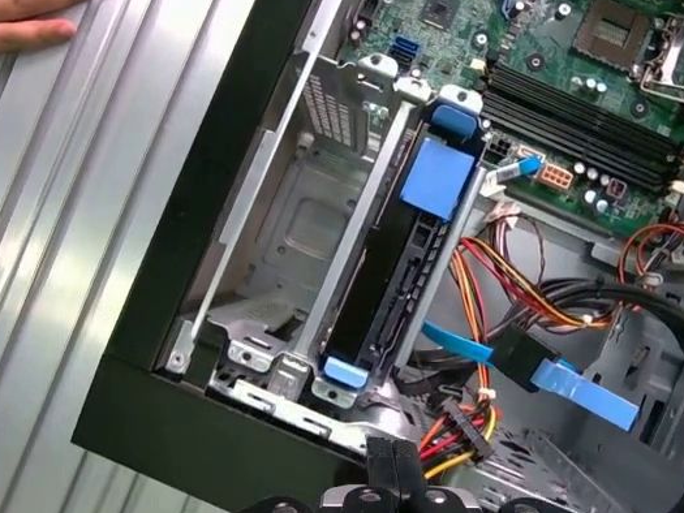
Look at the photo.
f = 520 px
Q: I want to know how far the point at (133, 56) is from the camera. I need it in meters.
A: 0.365
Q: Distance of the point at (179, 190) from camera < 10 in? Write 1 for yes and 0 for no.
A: 1
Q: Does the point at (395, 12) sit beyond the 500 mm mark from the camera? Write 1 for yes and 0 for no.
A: 0
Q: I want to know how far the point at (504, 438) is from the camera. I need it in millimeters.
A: 316
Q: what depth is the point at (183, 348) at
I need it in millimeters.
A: 190
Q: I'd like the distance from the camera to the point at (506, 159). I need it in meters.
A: 0.335
